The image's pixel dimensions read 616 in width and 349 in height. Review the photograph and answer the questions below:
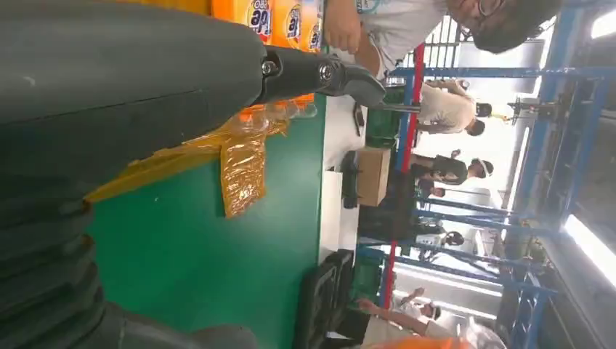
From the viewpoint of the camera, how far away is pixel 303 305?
0.808 m

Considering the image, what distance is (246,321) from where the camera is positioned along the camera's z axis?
0.583m

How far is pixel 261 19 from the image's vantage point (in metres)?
0.404

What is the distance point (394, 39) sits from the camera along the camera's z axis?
0.957 metres

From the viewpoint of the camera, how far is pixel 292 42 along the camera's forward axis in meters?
0.452

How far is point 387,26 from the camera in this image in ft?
3.016

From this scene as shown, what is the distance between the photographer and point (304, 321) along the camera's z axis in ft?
2.646

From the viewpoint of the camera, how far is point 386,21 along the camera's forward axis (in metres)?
0.907
